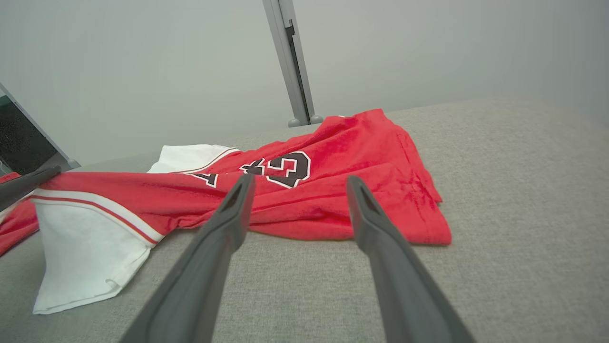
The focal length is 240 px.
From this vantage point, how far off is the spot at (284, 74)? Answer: 0.633 meters.
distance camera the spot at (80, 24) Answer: 0.596 meters.
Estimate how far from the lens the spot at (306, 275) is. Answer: 0.190 meters.
